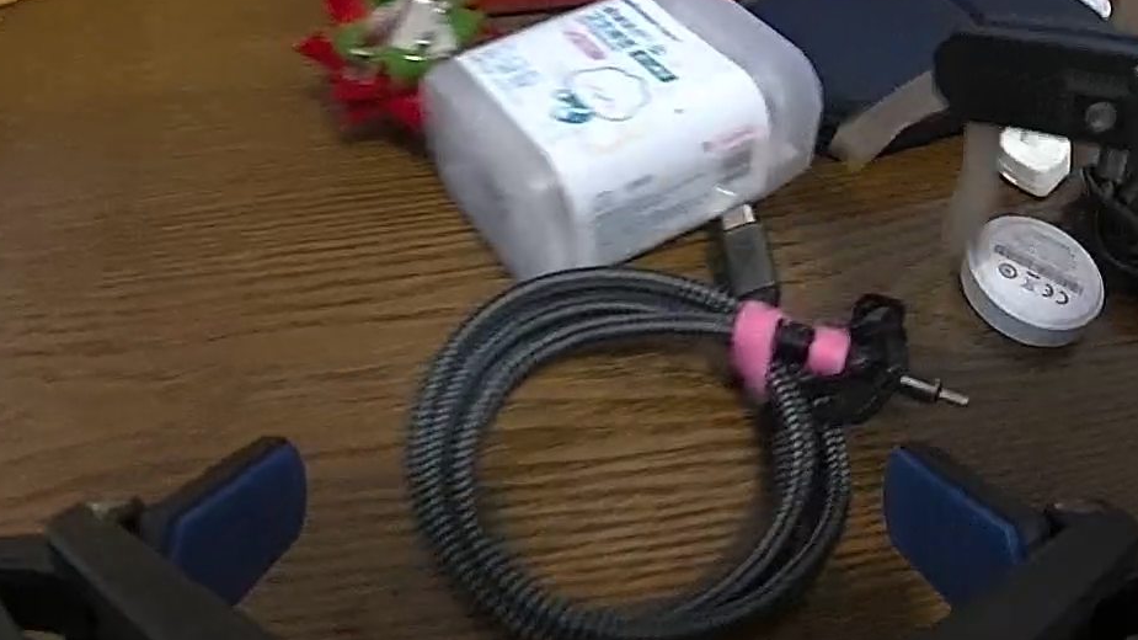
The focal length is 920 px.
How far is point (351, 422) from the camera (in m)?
0.198
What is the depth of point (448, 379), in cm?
19.1
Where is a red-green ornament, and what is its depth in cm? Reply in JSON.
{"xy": [400, 33], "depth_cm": 24.9}
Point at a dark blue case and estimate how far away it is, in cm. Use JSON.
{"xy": [892, 46], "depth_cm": 26.4}
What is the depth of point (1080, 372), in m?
0.213
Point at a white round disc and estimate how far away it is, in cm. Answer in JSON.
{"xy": [1034, 287], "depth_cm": 21.9}
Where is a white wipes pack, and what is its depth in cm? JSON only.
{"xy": [621, 120], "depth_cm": 20.5}
